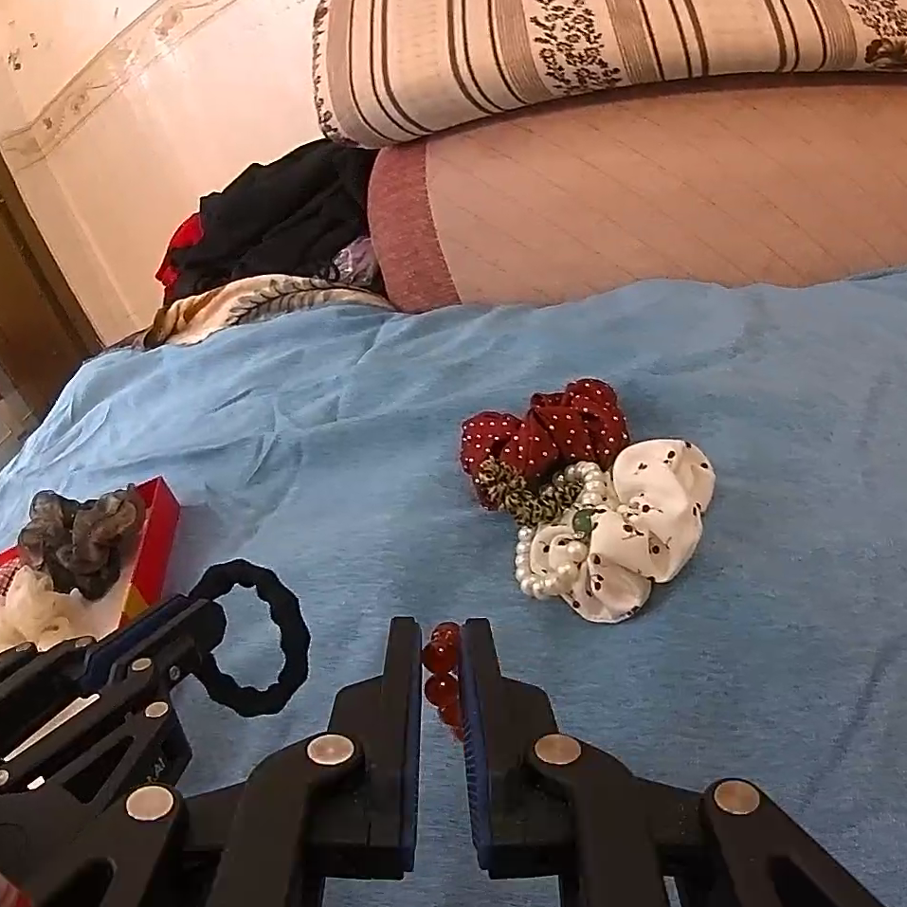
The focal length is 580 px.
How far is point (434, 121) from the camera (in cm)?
46.5
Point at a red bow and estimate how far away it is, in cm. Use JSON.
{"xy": [574, 426], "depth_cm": 28.0}
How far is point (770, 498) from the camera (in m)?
0.240
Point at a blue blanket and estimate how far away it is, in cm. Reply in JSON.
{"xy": [906, 408], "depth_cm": 24.1}
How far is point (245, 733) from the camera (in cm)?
24.2
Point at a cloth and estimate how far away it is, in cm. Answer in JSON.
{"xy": [285, 216], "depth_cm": 69.9}
